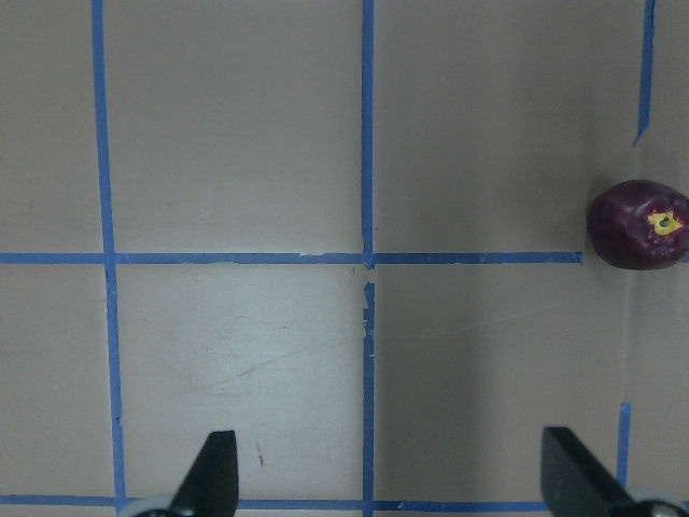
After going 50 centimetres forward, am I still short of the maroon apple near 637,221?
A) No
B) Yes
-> A
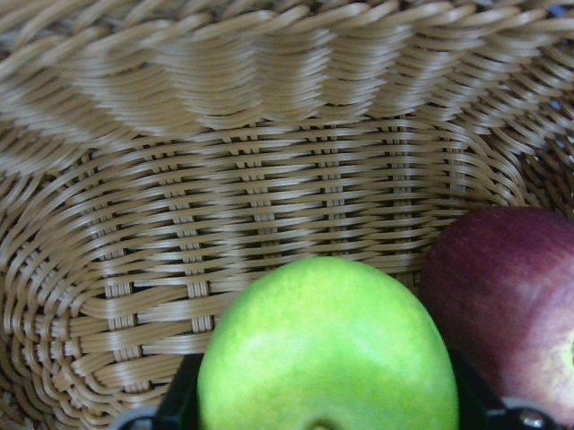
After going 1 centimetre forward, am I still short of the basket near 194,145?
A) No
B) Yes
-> B
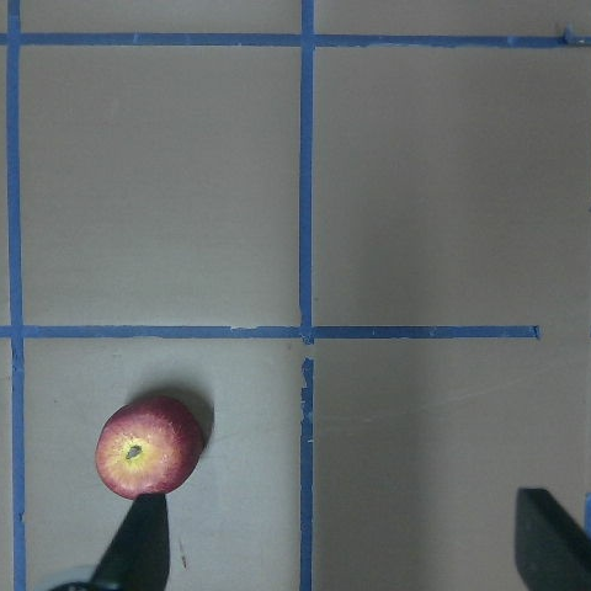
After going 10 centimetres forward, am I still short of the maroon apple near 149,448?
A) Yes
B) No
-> A
